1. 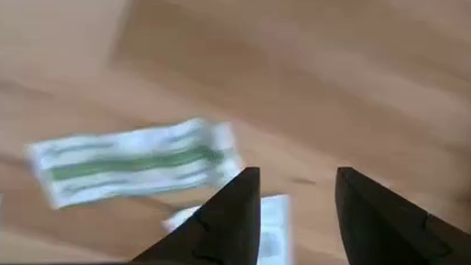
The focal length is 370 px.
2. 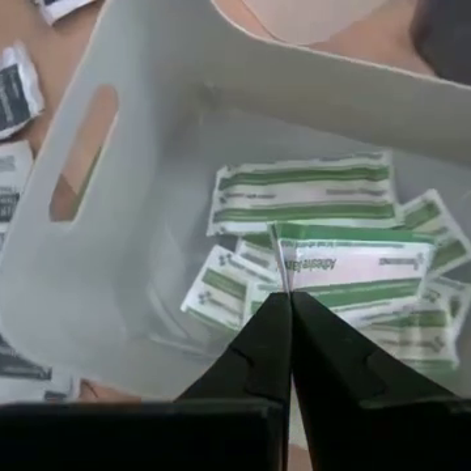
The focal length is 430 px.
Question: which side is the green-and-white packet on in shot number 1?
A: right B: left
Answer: B

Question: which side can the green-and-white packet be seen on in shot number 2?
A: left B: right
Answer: B

